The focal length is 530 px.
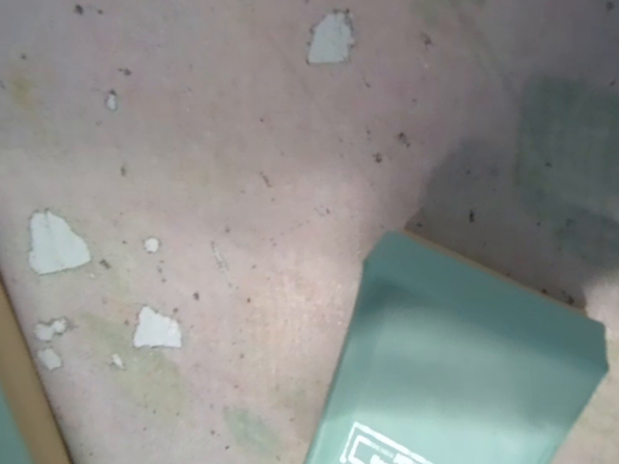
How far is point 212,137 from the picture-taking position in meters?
0.143

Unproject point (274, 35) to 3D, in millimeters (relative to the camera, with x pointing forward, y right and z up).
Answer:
(127, -7, 42)

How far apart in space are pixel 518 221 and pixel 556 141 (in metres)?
0.020

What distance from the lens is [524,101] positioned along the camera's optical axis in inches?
4.20

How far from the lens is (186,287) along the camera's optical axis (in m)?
0.163

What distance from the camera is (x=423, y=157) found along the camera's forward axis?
12.1cm

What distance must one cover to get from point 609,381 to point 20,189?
0.166 meters

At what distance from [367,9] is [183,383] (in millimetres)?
116

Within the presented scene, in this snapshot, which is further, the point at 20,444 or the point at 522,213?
the point at 20,444

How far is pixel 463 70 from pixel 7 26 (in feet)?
0.385

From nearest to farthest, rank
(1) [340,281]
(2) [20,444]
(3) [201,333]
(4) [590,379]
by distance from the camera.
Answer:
(4) [590,379] → (1) [340,281] → (3) [201,333] → (2) [20,444]

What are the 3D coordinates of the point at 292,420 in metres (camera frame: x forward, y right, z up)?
(0.163, -0.003, -0.051)

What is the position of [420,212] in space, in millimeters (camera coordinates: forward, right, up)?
(125, 27, 4)

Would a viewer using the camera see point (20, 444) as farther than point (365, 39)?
Yes

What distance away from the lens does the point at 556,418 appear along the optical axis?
0.092 metres

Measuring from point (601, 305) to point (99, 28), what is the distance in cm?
13.7

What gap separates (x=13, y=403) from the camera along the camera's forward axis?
0.187 metres

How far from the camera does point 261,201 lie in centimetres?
14.3

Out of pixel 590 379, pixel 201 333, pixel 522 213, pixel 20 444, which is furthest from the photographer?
pixel 20 444

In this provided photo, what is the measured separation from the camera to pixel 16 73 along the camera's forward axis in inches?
6.33

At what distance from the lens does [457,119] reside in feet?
0.375

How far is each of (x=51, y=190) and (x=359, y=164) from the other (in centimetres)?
9.0

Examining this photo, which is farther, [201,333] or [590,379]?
[201,333]
